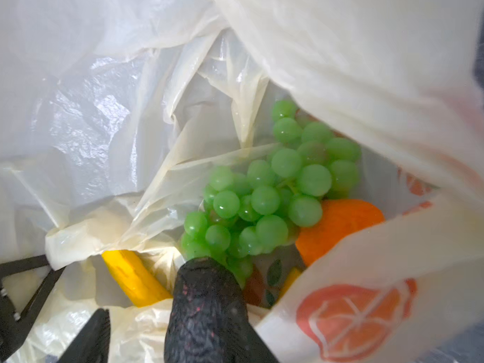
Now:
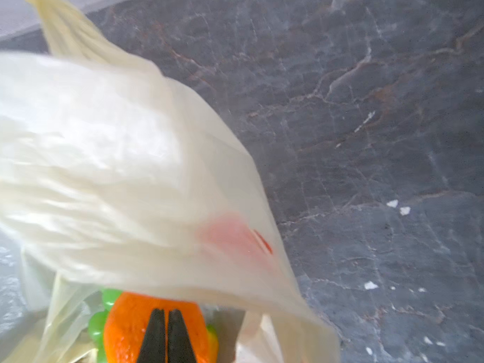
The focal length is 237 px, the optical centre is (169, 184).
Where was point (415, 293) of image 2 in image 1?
out of view
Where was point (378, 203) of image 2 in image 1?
out of view
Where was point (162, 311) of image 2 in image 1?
moved
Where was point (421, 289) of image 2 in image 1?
out of view
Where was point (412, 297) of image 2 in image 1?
out of view
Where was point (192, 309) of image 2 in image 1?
moved
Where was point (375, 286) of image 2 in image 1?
out of view
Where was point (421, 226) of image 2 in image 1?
out of view
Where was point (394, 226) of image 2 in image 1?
out of view
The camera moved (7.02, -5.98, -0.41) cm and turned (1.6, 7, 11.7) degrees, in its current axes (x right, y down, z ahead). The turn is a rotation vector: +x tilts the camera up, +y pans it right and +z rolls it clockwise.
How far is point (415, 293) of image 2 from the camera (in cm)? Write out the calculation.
In image 1: out of view, so can't triangulate
Depth ~ 15.0 cm
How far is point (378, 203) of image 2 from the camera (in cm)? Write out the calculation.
In image 1: out of view, so can't triangulate
Depth ~ 16.3 cm
